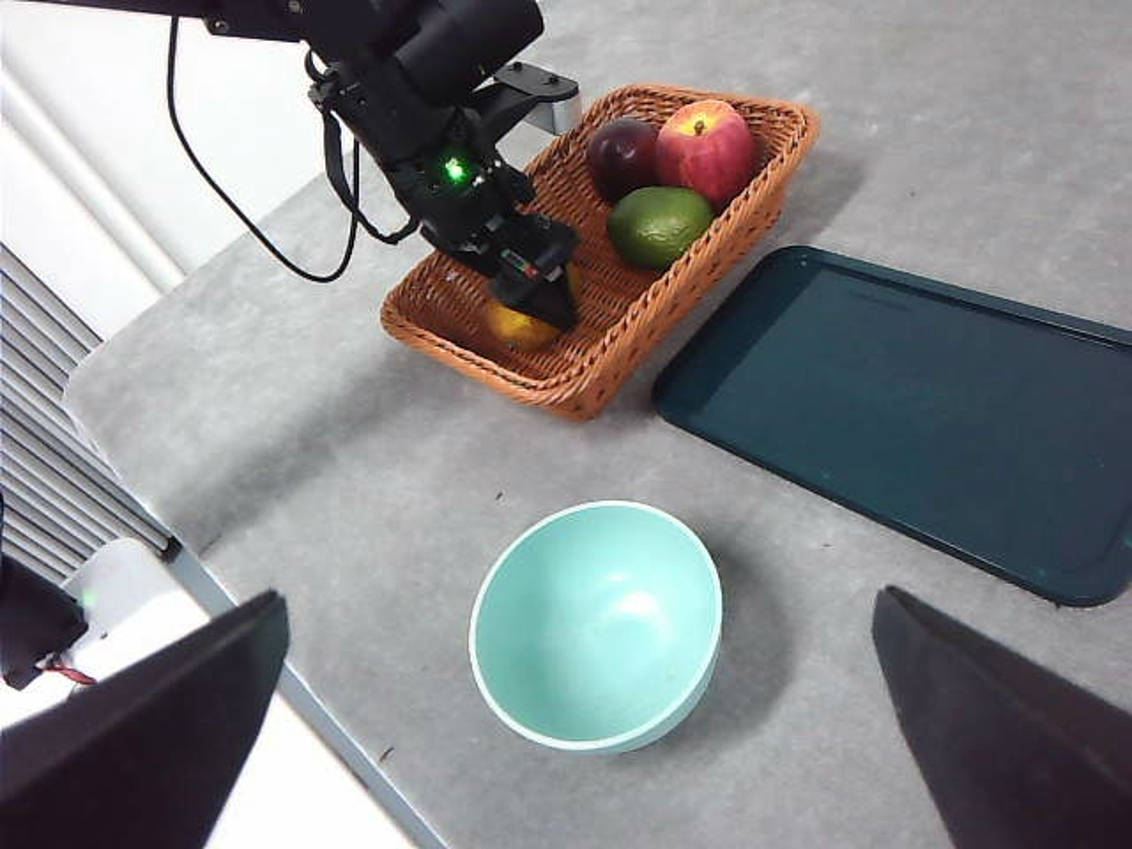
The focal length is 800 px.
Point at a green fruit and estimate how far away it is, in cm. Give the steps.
Pixel: (658, 223)
Edge pixels: (621, 257), (689, 189)
Span in the image = sqrt((689 - 621)**2 + (257 - 189)**2) = 96 px
Physical span ~ 6.3 cm
Distance from the camera = focal length * physical span / span in the image = 800 * 6.3 / 96 = 52.5 cm
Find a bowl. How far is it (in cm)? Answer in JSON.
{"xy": [600, 623], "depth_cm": 41.5}
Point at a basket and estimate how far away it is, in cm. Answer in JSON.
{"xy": [708, 248], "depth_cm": 48.7}
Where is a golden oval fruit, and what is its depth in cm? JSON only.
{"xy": [517, 322], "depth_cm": 53.3}
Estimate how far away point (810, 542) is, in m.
0.41
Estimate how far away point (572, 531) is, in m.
0.41
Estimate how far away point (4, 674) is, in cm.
49.8
